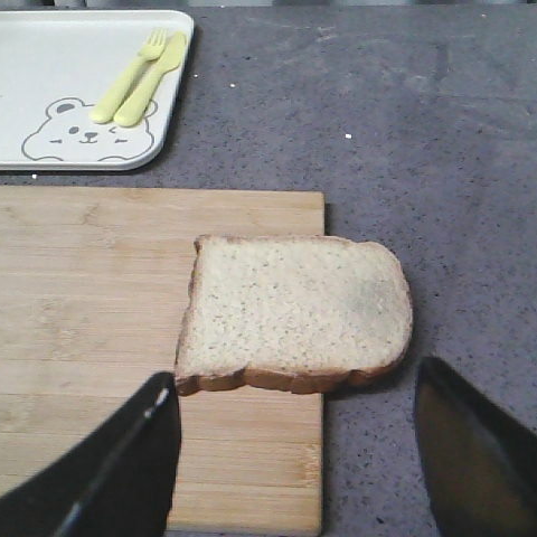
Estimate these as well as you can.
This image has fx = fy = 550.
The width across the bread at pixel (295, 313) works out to 13.7 centimeters.
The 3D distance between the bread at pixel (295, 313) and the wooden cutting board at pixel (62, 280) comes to 16.3 centimeters.
